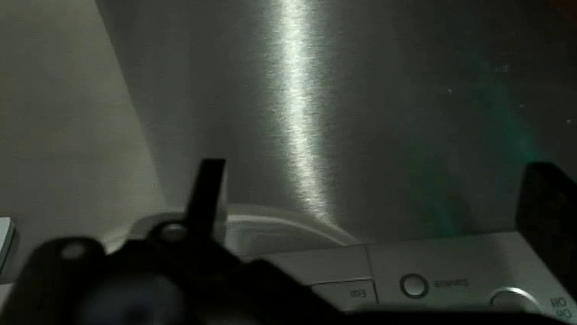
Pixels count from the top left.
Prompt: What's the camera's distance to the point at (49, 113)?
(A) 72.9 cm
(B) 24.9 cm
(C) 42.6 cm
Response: C

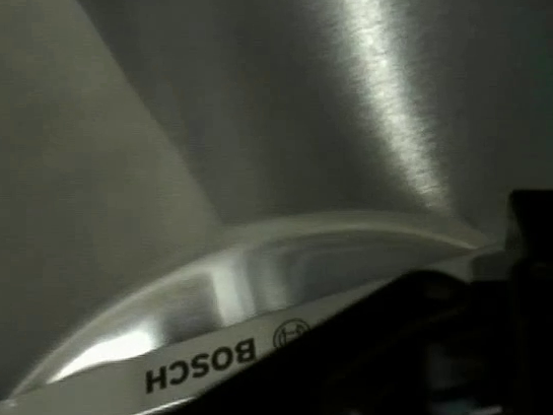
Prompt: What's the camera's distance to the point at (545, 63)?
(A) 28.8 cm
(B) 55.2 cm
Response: A

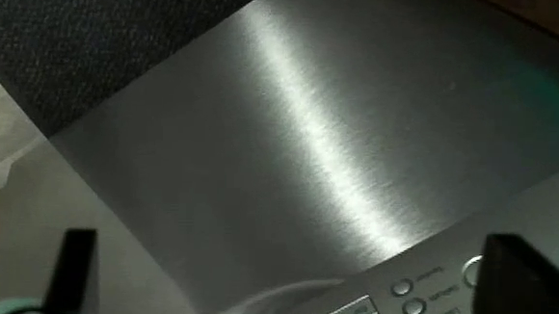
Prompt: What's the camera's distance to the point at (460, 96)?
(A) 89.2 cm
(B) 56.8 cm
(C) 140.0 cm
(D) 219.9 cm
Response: B

